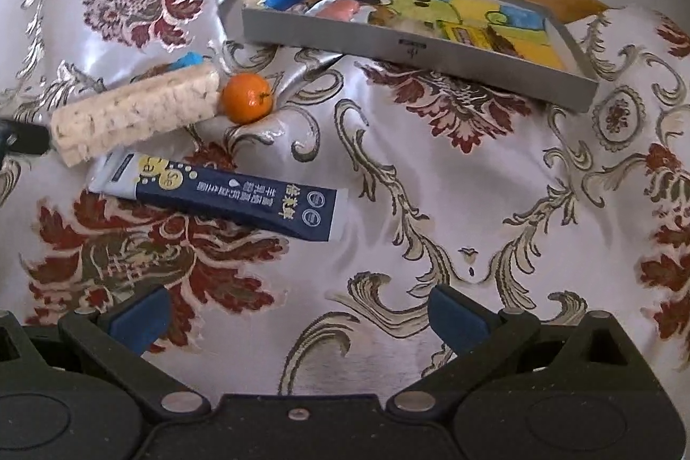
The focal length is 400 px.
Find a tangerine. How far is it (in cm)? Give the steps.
Pixel: (247, 98)
Opposite edges: (220, 105), (272, 91)
Span in pixels = √((272 - 220)² + (105 - 91)²) = 54 px
Actual span ≈ 3.8 cm
Depth = focal length × actual span / span in pixels = 400 × 3.8 / 54 = 28.1 cm
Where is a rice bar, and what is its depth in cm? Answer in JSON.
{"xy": [136, 113], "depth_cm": 25.5}
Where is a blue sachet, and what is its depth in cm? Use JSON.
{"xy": [237, 201], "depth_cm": 25.1}
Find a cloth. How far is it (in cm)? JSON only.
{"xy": [454, 198], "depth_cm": 26.3}
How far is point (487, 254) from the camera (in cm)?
24.1
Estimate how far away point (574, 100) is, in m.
0.30
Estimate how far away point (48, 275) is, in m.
0.18
